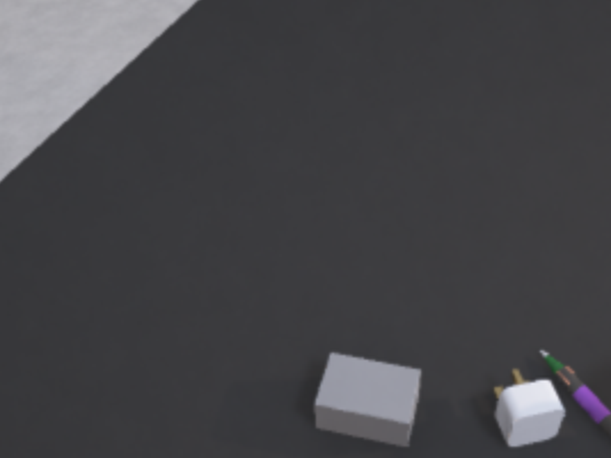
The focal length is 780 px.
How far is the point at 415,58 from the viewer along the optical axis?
930 mm

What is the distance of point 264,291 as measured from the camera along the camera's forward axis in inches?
26.93

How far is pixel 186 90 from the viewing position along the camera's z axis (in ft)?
2.98

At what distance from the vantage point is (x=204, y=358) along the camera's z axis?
637 millimetres

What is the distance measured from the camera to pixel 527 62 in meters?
0.91

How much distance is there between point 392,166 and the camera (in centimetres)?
79.4

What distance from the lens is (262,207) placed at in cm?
76.1

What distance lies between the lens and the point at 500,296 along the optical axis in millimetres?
665
